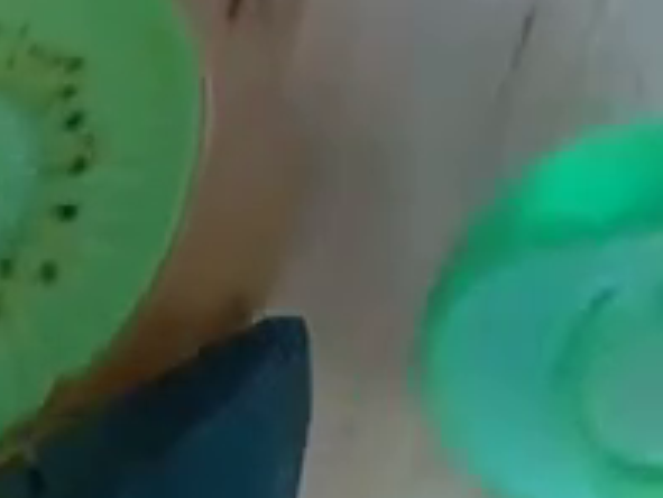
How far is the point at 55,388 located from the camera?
0.299ft

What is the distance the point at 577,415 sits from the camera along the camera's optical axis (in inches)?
3.78

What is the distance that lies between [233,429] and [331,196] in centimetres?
4.0

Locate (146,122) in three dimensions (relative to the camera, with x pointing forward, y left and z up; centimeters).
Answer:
(9.0, 1.4, 1.0)

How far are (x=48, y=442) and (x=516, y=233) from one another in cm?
3.9

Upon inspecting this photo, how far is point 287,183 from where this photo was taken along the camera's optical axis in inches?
4.79

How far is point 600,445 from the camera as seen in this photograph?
9.7 centimetres

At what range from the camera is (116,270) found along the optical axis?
0.295 ft

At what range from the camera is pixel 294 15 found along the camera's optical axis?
119 mm

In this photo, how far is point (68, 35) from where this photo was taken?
9.4 cm

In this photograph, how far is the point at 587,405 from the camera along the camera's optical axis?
95 millimetres

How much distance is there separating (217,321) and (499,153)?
0.115ft

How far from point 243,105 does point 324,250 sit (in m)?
0.018

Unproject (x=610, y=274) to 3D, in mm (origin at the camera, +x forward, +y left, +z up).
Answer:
(89, -23, -2)

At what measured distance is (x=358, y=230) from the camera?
0.121 metres

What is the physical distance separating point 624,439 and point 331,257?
0.040 meters

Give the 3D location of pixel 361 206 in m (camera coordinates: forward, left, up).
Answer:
(0.121, -0.004, 0.005)
